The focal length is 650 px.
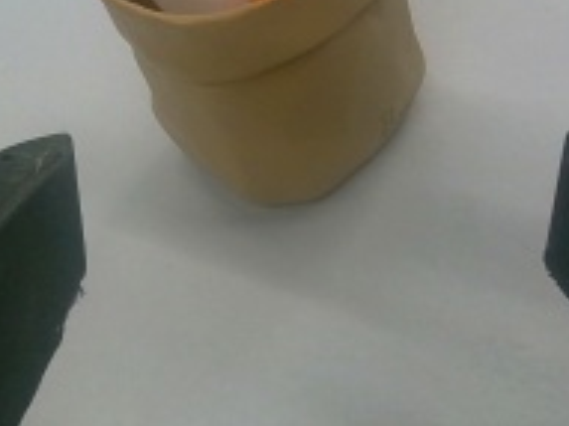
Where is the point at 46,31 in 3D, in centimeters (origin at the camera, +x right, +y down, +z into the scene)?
(-10.5, -8.0, 27.9)

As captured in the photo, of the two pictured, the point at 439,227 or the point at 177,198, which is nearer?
the point at 439,227

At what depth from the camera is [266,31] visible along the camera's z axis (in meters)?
0.143

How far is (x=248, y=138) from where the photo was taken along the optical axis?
0.560 ft

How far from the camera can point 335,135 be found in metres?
0.178

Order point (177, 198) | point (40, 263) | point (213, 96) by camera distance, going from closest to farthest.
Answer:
point (40, 263)
point (213, 96)
point (177, 198)

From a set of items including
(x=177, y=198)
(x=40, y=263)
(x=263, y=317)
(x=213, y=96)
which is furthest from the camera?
(x=177, y=198)

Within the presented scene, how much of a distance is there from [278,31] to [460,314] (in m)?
0.087

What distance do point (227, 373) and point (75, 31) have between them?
17.5 centimetres

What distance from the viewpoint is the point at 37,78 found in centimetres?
26.1

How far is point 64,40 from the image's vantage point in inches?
10.75

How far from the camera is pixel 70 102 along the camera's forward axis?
0.249 metres

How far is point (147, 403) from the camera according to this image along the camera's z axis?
0.570ft

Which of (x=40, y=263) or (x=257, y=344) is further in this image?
(x=257, y=344)

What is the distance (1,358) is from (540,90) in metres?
0.187

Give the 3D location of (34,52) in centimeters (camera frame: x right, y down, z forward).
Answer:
(-10.8, -6.9, 27.2)

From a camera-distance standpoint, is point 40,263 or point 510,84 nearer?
point 40,263

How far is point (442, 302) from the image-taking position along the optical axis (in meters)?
0.175

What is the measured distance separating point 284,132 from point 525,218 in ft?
0.241

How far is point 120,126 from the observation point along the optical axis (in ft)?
0.775

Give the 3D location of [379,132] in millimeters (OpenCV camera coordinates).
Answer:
(28, -24, 193)

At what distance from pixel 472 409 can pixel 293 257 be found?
0.208 feet
